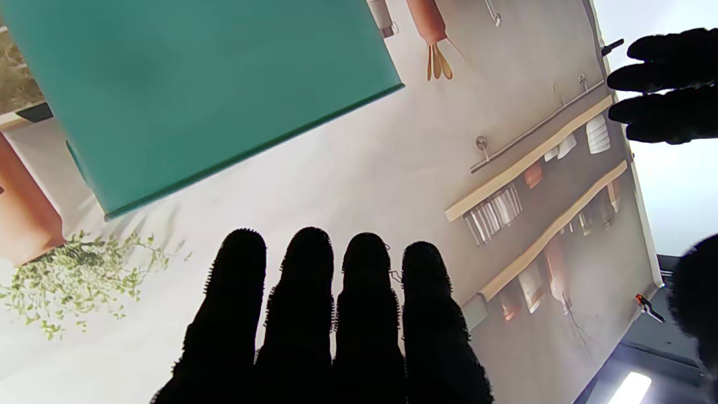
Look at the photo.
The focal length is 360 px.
[INFO] point x=386, y=73 depth from viewpoint: 29cm
[INFO] point x=19, y=121 depth from viewpoint: 46cm
[INFO] point x=428, y=236 depth from viewpoint: 75cm
[INFO] point x=133, y=18 depth from viewpoint: 20cm
